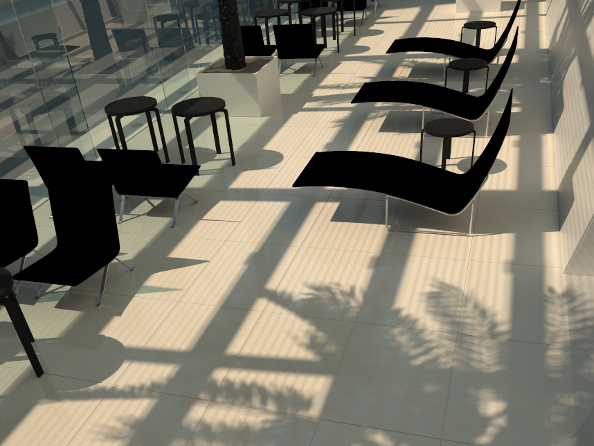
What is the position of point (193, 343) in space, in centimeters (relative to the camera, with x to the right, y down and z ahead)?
(-85, 98, 487)

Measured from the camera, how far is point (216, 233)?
6.55 m

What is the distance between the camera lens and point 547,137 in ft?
26.7

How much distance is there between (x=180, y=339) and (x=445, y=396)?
2188mm

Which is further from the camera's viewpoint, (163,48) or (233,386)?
(163,48)

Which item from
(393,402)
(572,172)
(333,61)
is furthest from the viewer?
(333,61)

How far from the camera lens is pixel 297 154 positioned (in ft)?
27.3

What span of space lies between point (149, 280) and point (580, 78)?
559 centimetres

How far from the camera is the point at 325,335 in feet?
15.8

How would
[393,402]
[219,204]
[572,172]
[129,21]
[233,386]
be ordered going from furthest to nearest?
[129,21] → [219,204] → [572,172] → [233,386] → [393,402]

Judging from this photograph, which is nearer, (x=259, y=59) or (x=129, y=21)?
(x=129, y=21)

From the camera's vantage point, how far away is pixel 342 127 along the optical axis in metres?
9.10

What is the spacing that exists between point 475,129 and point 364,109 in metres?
1.86

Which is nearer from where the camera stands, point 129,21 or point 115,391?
point 115,391

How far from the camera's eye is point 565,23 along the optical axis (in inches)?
415

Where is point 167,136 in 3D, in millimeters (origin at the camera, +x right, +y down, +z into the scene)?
(-1951, -1275, 9427)

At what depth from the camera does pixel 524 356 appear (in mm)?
4412

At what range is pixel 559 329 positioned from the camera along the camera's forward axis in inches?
183

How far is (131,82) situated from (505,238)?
19.9 ft

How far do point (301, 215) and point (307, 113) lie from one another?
11.3ft

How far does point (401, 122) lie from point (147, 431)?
20.9 ft

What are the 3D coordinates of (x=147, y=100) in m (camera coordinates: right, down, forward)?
(-1.96, -1.58, 8.34)

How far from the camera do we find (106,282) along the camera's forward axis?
5818 mm
